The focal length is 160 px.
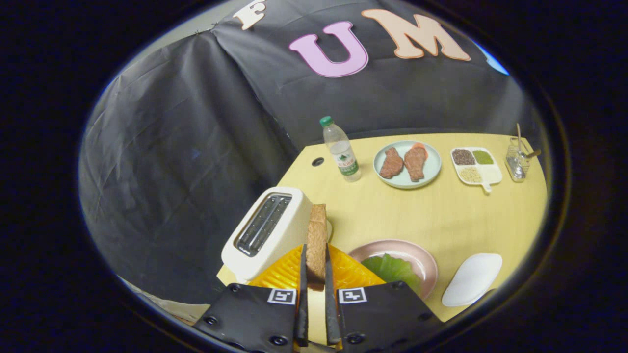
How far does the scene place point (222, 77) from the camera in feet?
1.67

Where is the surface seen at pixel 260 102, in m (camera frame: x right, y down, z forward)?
(-0.299, -0.481, 0.699)

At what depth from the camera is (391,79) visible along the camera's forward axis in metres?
0.40

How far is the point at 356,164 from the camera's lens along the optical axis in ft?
1.49

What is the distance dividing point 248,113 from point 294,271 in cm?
81.8

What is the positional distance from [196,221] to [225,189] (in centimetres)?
22.4

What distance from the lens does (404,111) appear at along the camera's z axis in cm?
49.2

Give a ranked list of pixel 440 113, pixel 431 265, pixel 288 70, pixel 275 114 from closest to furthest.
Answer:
pixel 431 265 < pixel 440 113 < pixel 288 70 < pixel 275 114

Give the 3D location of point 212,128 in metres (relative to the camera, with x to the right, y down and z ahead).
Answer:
(-0.471, -0.278, 0.560)

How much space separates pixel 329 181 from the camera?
21.00 inches

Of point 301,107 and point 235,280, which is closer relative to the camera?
point 235,280

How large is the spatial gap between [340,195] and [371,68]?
51.6cm

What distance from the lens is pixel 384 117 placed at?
56.2 centimetres

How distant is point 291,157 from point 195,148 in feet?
1.76

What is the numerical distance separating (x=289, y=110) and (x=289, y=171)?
0.35 m

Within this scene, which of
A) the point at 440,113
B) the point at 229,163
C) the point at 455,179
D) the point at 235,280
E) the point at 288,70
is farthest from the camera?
the point at 229,163

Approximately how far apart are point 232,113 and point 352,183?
65.1 centimetres

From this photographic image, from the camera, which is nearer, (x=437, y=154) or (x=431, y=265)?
(x=431, y=265)

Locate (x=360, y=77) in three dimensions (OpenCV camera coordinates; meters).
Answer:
(0.151, -0.436, 0.442)

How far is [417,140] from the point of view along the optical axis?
489 millimetres

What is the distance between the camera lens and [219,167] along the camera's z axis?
0.62 m

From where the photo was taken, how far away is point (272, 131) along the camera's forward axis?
79.4 centimetres

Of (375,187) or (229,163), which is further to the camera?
(229,163)
